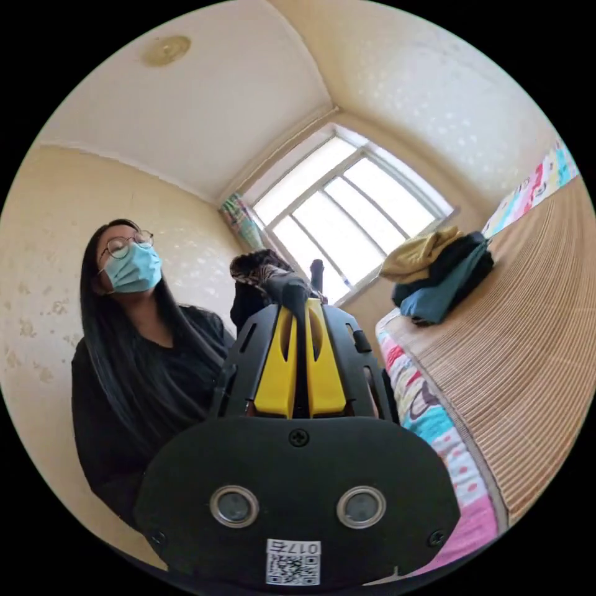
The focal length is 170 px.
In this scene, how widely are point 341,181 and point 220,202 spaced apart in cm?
214.4

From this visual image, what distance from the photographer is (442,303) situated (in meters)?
0.510

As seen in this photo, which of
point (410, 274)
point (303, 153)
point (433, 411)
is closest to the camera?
point (433, 411)

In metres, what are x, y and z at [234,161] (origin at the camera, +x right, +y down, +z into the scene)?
(-1.082, -2.439, 2.271)

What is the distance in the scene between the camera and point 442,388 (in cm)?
24.2

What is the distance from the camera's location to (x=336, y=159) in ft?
7.402

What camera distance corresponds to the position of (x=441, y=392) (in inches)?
9.26

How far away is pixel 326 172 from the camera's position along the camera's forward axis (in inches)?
92.31

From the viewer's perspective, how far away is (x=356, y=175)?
2.166m

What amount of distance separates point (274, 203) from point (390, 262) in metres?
2.675

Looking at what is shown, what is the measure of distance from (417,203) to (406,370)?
2460mm

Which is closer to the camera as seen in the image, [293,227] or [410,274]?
[410,274]

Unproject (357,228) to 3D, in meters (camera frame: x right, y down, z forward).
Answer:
(0.808, -1.022, 2.163)

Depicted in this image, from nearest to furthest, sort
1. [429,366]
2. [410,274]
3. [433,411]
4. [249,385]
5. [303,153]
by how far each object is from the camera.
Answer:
[249,385]
[433,411]
[429,366]
[410,274]
[303,153]

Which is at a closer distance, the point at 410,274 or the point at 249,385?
the point at 249,385

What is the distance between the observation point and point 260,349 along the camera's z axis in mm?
80

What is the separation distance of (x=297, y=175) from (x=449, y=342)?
10.715 feet

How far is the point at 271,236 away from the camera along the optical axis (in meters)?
2.635

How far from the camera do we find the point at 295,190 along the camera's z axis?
101.44 inches

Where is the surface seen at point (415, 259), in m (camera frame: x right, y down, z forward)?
(0.481, -0.181, 0.604)

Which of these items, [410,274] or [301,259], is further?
[301,259]

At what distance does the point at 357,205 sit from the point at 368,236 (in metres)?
0.527

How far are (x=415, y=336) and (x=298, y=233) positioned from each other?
233.4 centimetres
